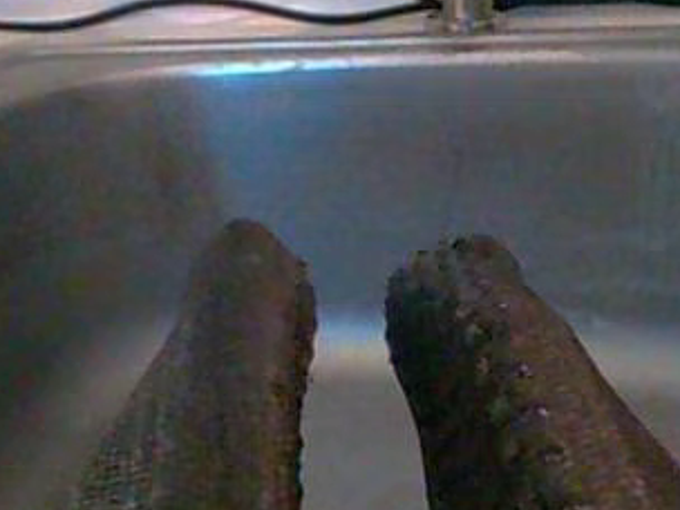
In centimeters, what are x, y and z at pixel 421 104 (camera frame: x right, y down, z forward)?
(4.1, -7.7, 45.3)

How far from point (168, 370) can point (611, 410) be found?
36 millimetres

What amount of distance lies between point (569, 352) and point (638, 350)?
41.9 centimetres

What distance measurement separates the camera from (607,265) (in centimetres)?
47.0

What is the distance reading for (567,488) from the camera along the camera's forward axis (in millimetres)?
66

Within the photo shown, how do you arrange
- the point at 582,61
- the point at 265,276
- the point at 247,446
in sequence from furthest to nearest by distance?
1. the point at 582,61
2. the point at 265,276
3. the point at 247,446

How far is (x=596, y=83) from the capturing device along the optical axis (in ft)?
1.45

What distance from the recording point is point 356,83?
1.484 ft

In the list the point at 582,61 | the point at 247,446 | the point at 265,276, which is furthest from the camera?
the point at 582,61

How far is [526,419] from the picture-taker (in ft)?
0.23

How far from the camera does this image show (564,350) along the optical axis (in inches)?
3.09

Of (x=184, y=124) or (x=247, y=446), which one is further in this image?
(x=184, y=124)

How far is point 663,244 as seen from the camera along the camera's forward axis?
0.46m

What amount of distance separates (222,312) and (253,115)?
1.262 ft

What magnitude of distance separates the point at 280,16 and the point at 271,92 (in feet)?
0.28

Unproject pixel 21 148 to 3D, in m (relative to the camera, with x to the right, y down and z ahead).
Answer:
(-0.149, -0.050, 0.410)

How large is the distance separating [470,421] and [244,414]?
2.1 centimetres

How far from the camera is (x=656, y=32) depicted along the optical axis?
45.2 cm

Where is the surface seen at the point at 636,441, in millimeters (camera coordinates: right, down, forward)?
(22, 14, 70)

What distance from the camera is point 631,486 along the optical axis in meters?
0.07

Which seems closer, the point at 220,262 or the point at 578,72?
the point at 220,262

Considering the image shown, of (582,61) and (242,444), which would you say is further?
(582,61)
